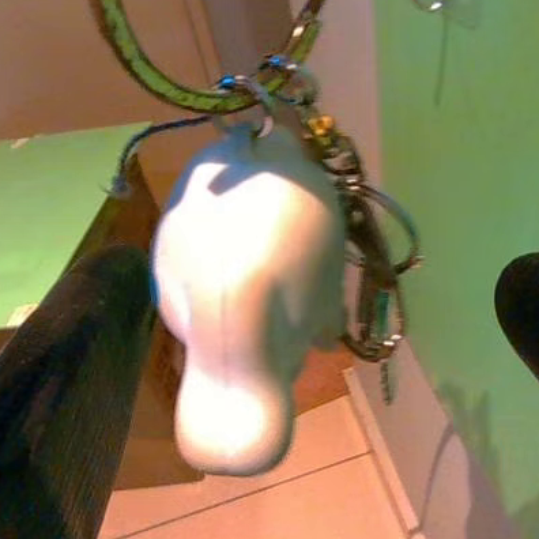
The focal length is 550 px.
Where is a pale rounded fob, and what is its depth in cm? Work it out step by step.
Location: (248, 242)
Endpoints: (248, 131), (248, 474)
Size in pixels = 474 − 131 = 343 px
Physical size ≈ 4.9 cm
Depth = focal length × physical size ÷ size in pixels = 550 × 4.9 ÷ 343 = 7.9 cm
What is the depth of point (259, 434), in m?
0.07
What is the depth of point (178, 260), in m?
0.08
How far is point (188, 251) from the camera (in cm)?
7.5
